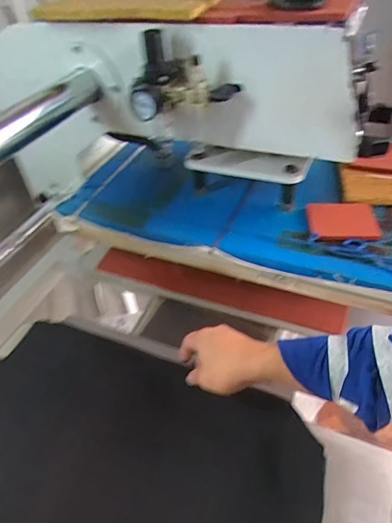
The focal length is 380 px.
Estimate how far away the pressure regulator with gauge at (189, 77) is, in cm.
49.0
